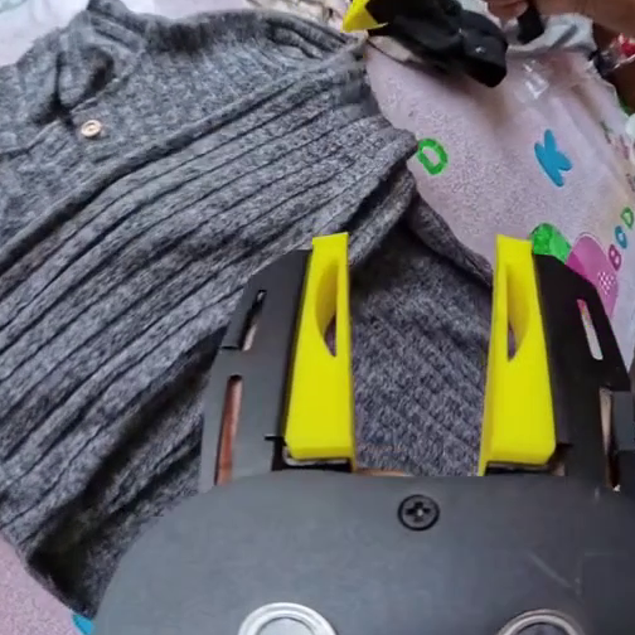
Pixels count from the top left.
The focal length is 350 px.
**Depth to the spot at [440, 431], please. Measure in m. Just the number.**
0.330

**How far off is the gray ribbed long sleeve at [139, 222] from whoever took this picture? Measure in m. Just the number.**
0.252

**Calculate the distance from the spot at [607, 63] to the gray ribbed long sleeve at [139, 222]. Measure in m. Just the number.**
1.078

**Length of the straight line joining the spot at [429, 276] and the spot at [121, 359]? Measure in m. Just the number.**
0.281

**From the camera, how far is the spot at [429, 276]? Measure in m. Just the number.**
0.341

